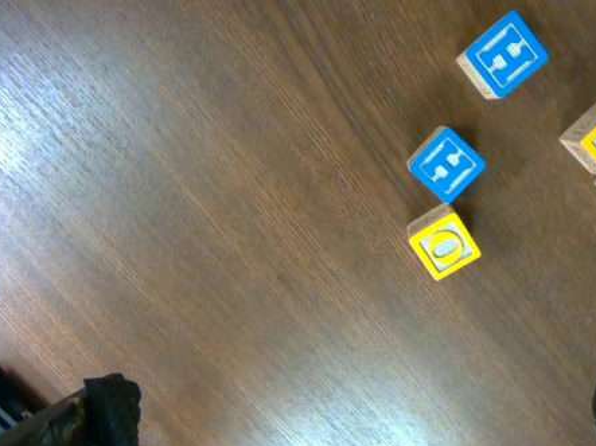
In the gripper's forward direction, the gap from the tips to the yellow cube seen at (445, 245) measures 5.9 in.
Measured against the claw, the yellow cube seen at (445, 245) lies right.
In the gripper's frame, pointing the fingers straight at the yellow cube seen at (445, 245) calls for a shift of 2.1 in to the right and 1.5 in down.
